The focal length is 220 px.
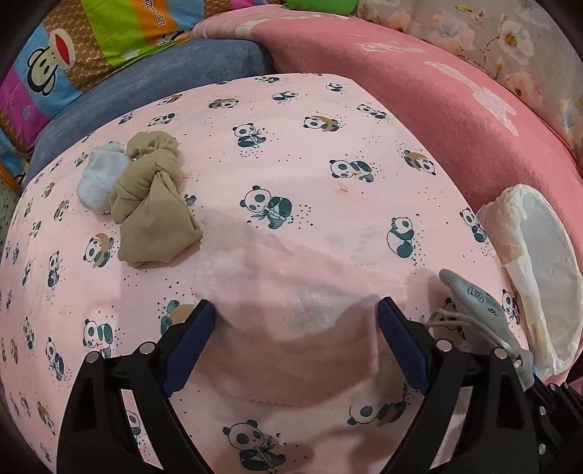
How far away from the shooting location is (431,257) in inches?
5.34

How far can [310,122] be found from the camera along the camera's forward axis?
7.80 inches

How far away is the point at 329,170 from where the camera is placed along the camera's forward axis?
166 millimetres

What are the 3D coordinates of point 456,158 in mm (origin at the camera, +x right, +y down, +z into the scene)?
(256, -129, 276)

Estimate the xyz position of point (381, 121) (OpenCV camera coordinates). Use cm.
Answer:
(9.4, -12.9, 21.1)

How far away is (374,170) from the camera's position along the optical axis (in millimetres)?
170

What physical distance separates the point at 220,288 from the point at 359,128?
0.191 m

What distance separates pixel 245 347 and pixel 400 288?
9.6cm

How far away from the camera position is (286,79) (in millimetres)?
256

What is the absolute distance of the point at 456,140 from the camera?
25.9 cm

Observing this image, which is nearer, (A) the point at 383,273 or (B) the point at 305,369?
(B) the point at 305,369

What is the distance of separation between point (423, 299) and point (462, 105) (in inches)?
12.02

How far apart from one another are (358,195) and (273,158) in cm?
7.3

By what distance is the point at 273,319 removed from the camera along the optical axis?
0.374 feet

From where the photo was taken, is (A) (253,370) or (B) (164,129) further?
(B) (164,129)

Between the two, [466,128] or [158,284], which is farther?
[466,128]

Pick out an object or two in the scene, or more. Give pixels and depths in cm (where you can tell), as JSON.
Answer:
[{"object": "small white sock", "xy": [97, 182]}, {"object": "knotted tan stocking", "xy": [153, 197], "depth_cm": 11.3}, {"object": "blue-grey cushion", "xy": [145, 84], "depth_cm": 31.6}, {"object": "grey pouch", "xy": [473, 302], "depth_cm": 9.0}]

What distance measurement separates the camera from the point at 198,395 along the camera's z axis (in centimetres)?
9.1
